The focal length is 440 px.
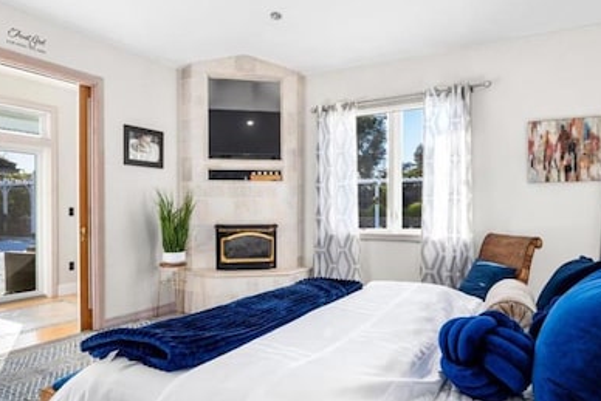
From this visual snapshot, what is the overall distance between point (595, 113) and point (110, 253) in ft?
13.9

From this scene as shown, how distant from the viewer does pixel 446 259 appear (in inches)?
163

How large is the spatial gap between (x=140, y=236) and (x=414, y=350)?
3.41 meters

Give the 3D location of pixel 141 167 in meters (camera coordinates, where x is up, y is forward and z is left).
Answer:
(0.32, 4.24, 1.58)

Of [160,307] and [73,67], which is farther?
[160,307]

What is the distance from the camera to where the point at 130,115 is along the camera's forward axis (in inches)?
163

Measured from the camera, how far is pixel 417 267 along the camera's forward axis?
444 centimetres

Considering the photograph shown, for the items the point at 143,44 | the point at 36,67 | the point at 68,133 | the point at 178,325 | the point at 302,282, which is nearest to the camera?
the point at 178,325

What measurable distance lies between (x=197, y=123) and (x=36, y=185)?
2337 millimetres

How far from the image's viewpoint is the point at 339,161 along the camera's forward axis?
466 cm

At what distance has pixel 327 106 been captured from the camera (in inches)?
186

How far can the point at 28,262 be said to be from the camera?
201 inches

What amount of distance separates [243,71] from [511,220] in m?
2.90

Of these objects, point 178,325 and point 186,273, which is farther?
point 186,273

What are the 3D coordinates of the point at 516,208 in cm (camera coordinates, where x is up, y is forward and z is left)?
(-8, 409, -183)

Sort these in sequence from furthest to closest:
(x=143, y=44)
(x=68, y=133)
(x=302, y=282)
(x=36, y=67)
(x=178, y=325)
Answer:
(x=68, y=133) > (x=143, y=44) > (x=36, y=67) > (x=302, y=282) > (x=178, y=325)

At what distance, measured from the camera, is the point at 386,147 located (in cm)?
467

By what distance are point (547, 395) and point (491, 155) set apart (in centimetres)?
343

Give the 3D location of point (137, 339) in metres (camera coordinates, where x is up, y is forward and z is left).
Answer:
(-0.42, 1.29, 0.50)

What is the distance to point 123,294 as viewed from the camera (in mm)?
4010

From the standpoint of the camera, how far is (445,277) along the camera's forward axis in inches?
163

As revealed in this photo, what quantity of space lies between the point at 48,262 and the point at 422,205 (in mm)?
4344

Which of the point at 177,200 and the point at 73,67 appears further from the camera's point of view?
the point at 177,200
